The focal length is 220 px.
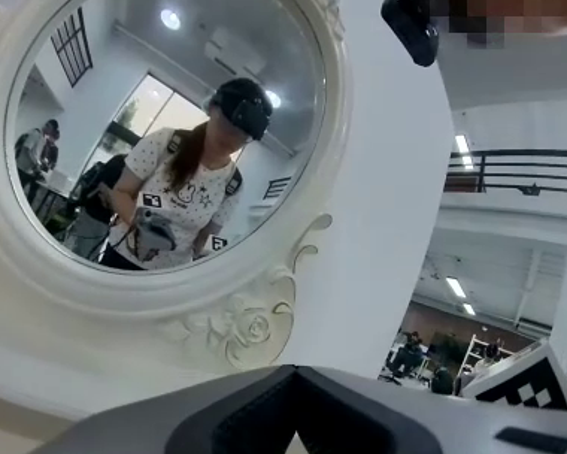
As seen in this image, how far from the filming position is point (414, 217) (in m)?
0.673

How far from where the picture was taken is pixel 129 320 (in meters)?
0.232

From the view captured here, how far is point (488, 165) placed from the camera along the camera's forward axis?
2493 mm

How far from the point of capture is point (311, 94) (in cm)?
39.6

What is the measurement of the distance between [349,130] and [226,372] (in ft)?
1.569

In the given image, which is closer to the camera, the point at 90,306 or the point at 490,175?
the point at 90,306

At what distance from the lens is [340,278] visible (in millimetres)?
461

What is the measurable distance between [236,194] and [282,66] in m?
0.249

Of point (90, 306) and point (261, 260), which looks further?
point (261, 260)

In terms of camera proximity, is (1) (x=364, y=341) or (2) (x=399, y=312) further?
(2) (x=399, y=312)

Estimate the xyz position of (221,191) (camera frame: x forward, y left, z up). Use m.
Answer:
(0.327, 0.090, 0.052)

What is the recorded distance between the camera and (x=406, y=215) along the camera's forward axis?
2.086ft

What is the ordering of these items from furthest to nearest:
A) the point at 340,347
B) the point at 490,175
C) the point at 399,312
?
the point at 490,175 > the point at 399,312 > the point at 340,347

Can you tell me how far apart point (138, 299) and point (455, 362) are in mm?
7229

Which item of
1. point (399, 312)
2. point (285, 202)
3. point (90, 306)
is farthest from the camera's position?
point (399, 312)

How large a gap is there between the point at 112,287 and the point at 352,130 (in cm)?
48.5

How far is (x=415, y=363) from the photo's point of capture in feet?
14.254

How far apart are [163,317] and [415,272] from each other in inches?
31.87

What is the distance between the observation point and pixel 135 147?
0.265 meters

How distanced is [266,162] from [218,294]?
217 millimetres

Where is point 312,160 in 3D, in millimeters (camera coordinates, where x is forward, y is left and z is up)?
(386, -49, 116)

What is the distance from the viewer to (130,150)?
0.858 ft

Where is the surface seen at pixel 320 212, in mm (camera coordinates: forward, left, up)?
(379, -61, 25)
